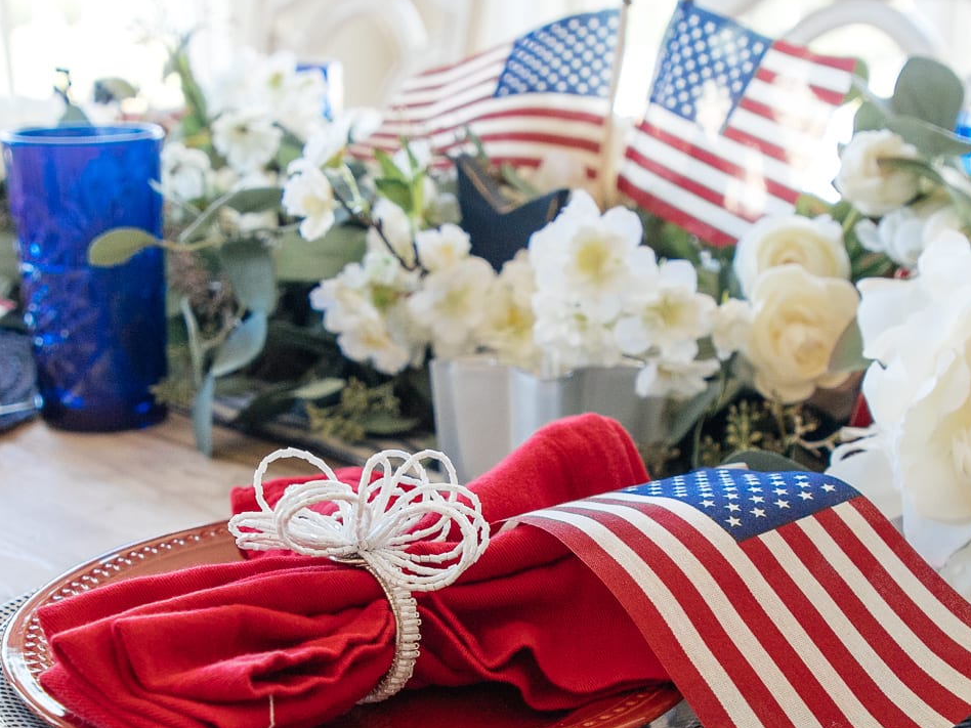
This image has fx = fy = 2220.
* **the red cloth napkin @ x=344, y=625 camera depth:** 71.0 cm
